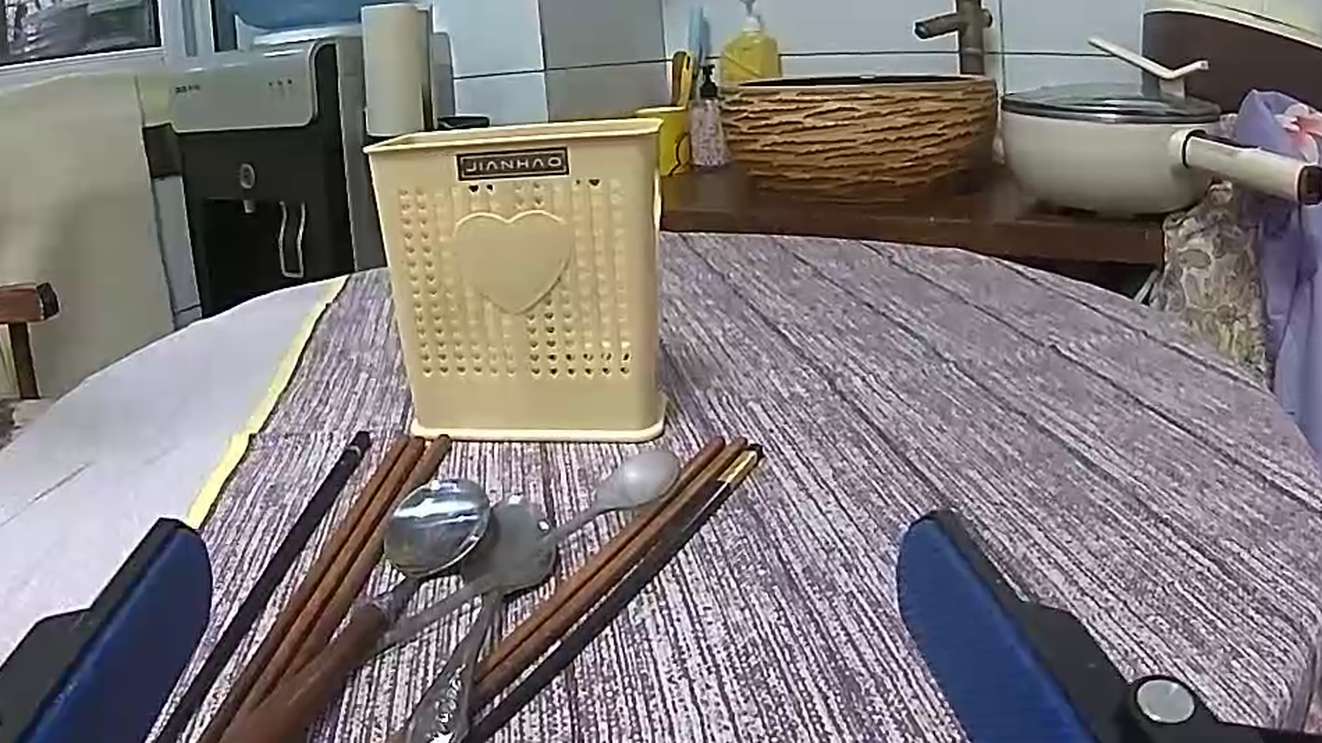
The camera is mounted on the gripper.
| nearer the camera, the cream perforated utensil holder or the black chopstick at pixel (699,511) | The black chopstick |
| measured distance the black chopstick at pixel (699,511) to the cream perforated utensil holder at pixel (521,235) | 6 inches |
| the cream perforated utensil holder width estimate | 5 inches |
